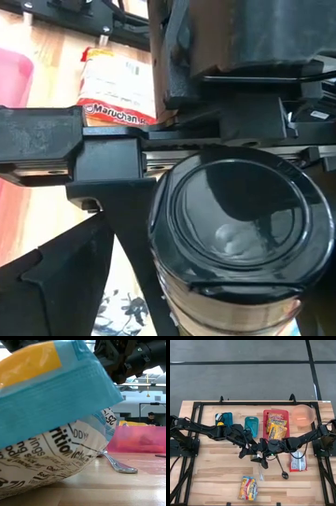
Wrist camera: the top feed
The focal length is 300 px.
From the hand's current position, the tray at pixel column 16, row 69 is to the left.
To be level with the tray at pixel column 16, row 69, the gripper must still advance 19.9 centimeters.
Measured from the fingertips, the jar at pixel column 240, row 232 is 3.7 centimeters away.
